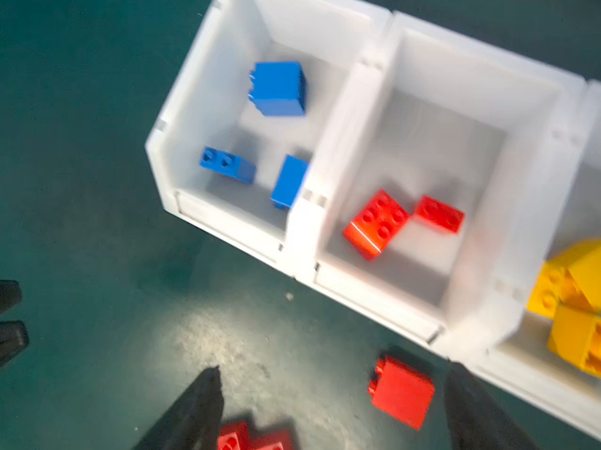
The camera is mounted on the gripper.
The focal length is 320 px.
If this image were shown on a transparent display and viewed from its front, is the red lego at (400, 392) to the right or left of the blue lego at (278, 79)?
Right
From the camera's view, is it false that the red lego at (400, 392) is to the right of the gripper?
No
If the robot must leave behind whichever item appears nearer the bottom of the photo, which of the blue block at (293, 169) or the blue lego at (278, 79) does it take?
The blue lego
